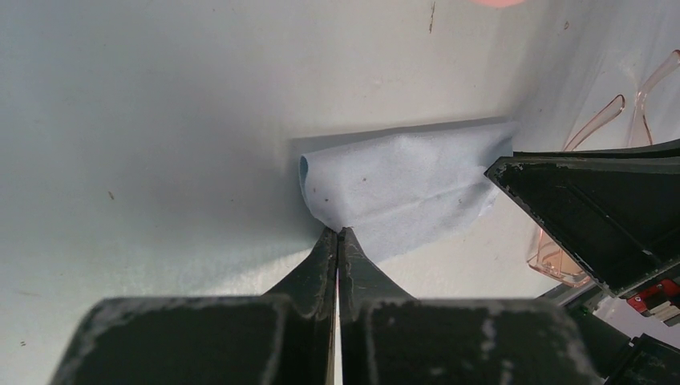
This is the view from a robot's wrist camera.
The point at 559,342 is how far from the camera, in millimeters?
31 millimetres
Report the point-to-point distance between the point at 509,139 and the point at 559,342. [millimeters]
188 millimetres
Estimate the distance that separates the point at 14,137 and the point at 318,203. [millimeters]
90 millimetres
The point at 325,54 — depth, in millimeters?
116 millimetres
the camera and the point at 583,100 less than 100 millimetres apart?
no
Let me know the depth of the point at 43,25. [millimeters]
76 millimetres
